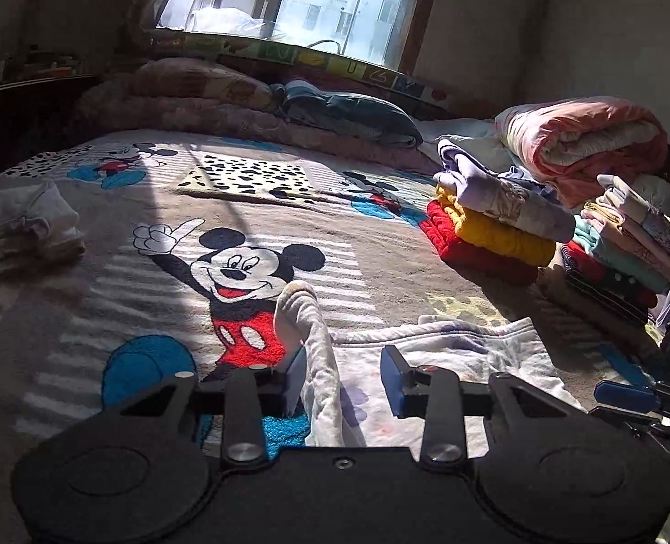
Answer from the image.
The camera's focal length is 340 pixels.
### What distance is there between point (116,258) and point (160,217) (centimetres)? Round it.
13 cm

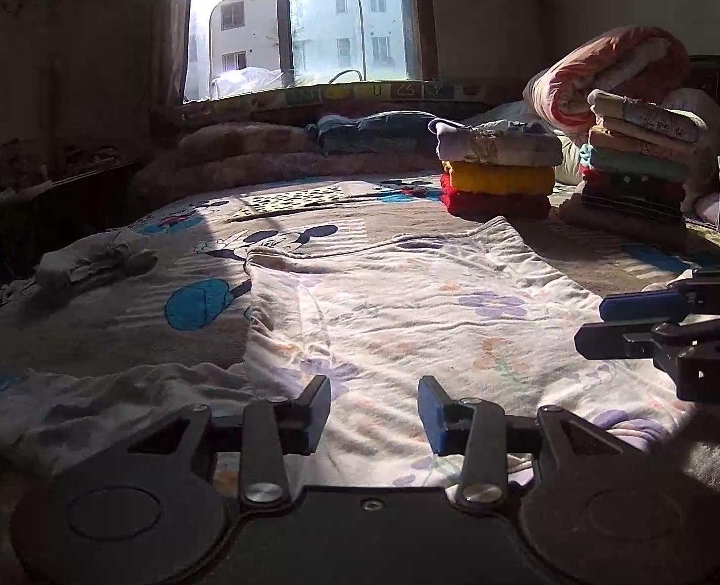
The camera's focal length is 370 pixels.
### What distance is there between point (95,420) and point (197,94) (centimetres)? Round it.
186 cm

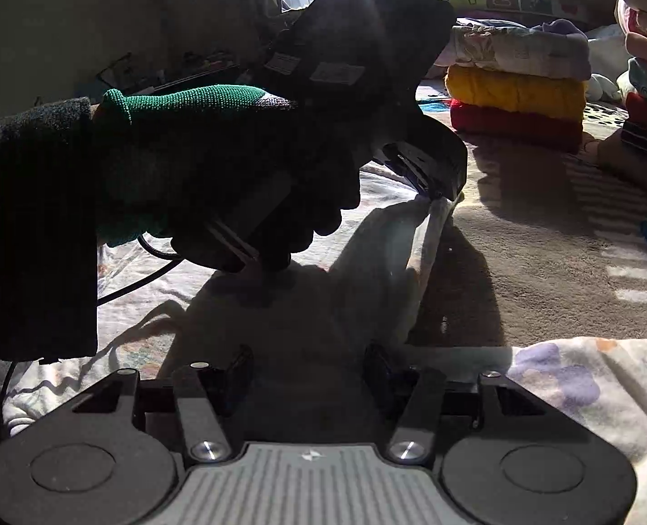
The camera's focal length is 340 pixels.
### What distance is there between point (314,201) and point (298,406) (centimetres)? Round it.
10 cm

